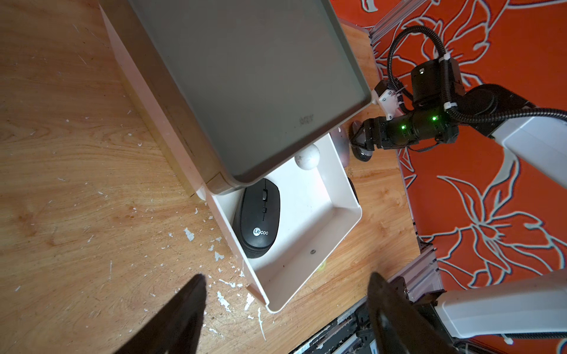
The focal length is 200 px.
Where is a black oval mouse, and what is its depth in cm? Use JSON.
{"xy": [257, 215], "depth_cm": 25.4}
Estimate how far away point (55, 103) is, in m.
0.248
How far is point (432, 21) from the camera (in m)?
0.602
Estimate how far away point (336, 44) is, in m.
0.226
